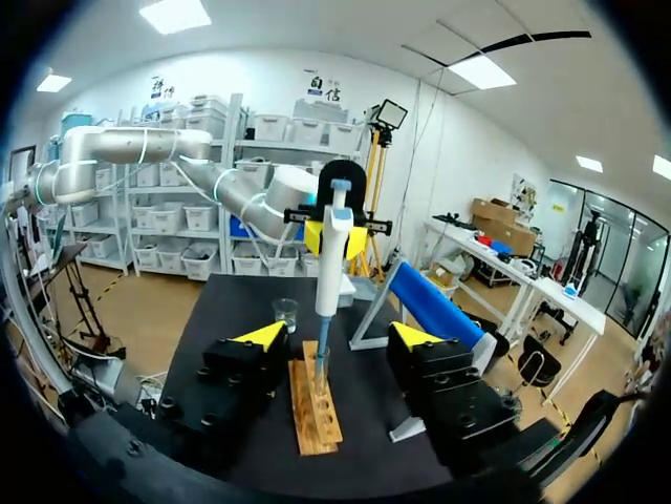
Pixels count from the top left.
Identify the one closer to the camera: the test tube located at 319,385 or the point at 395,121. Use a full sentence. Of the test tube located at 319,385 and the point at 395,121, the camera is closer to the test tube located at 319,385.
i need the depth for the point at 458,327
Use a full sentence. The point at 458,327 lies at roughly 29.2cm from the camera.
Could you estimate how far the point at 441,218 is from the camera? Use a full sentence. From the viewpoint of this photo, the point at 441,218 is 234.9cm away.
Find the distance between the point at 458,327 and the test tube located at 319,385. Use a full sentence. A string stretched from the point at 458,327 to the test tube located at 319,385 would measure 24.4cm.
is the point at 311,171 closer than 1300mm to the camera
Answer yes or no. no
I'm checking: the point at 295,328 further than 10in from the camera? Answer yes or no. yes
